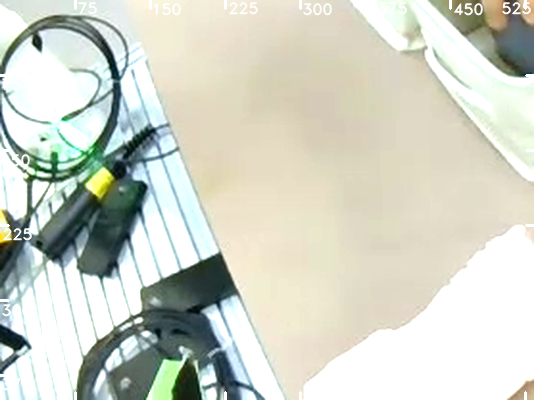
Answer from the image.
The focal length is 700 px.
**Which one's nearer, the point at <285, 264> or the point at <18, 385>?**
The point at <285, 264>.

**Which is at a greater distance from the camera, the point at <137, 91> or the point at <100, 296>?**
The point at <137, 91>.

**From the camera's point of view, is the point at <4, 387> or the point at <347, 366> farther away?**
The point at <4, 387>.

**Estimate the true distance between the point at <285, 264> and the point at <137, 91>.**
Approx. 0.588 metres.

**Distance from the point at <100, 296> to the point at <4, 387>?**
Approx. 0.213 metres.

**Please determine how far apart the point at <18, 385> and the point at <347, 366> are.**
Approx. 0.645 metres.

